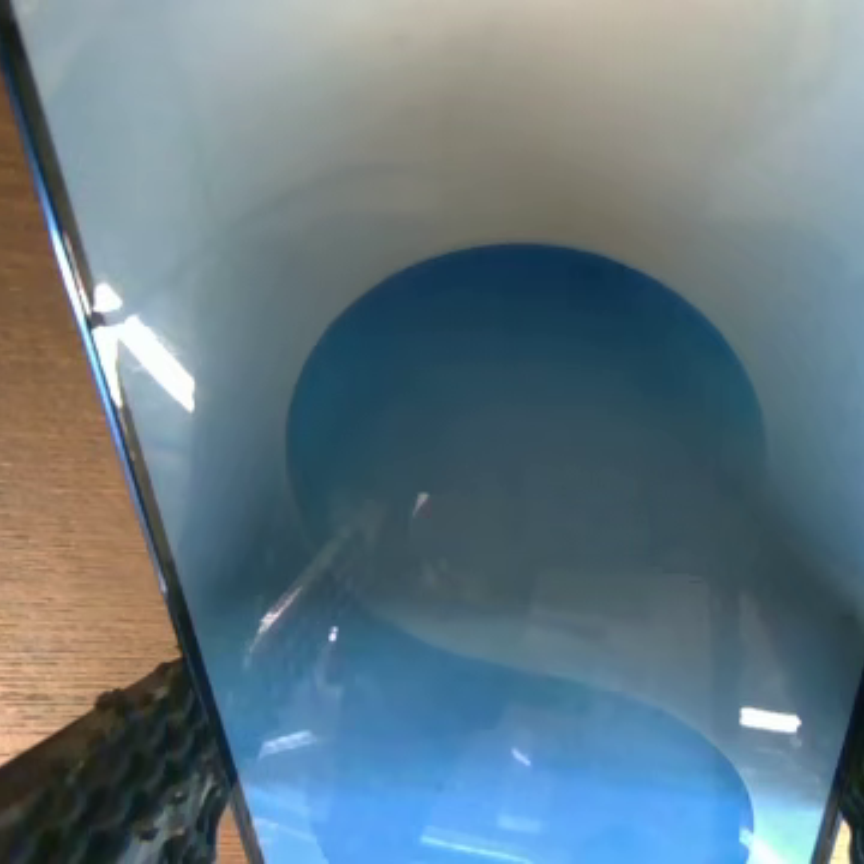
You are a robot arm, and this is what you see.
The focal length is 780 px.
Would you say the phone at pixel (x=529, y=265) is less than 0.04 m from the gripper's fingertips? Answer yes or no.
no
